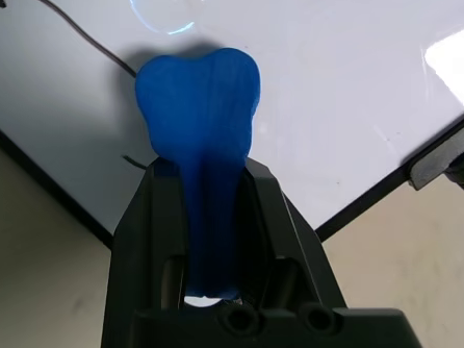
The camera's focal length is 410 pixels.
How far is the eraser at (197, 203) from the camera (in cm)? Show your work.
Actual span: about 7.0 cm
Edge pixels: (197, 56), (197, 295)
Span in the image = 295 - 56 = 239 px
Distance = focal length * actual span / span in the image = 410 * 7.0 / 239 = 12.0 cm
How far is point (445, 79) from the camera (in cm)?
13.0
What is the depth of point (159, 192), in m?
0.103
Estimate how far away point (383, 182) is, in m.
0.145
